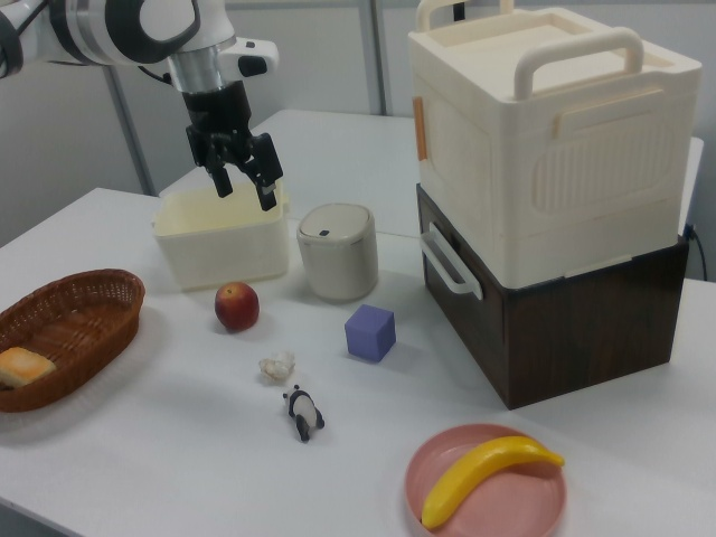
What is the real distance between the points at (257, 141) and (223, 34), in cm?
12.7
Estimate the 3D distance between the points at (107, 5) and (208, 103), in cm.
17.0
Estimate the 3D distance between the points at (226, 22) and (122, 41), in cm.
14.6
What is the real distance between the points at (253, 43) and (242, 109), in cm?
7.8
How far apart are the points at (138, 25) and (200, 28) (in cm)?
9.6
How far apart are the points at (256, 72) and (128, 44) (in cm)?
16.0
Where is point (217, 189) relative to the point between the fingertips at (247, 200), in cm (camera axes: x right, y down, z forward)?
-4.4, -1.7, 1.4
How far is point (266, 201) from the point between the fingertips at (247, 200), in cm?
5.3
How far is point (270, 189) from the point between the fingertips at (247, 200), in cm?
6.1
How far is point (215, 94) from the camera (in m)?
0.810
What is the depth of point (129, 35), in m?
0.674
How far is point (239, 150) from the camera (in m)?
0.845
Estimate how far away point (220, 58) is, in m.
0.775
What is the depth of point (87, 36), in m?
0.689
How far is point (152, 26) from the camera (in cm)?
68.3
